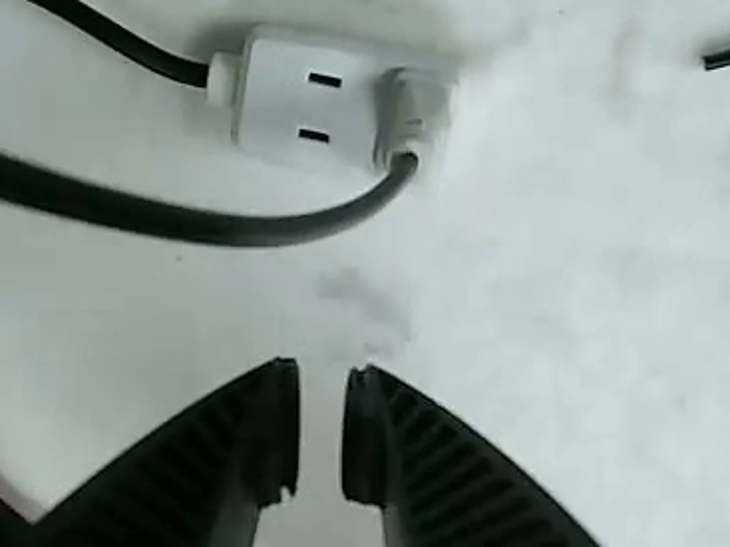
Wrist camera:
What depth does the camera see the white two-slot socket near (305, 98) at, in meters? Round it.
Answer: The white two-slot socket near (305, 98) sits about 0.20 meters away.
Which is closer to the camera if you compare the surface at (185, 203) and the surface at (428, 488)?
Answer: It looks like the surface at (428, 488) is nearer.
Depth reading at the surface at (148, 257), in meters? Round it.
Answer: I'd estimate 0.22 meters.
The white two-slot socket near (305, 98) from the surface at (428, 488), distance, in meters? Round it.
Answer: Somewhere around 0.12 meters.
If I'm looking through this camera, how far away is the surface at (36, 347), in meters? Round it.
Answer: That's 0.23 meters.
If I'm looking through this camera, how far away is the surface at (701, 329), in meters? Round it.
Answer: It's roughly 0.22 meters from the lens.
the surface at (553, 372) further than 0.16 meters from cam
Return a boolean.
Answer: true
